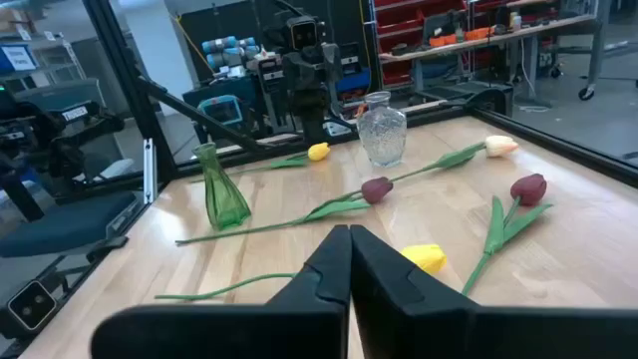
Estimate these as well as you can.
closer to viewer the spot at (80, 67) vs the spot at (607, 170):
spot at (607, 170)
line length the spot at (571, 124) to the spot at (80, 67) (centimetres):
550.7
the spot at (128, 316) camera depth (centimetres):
3.4
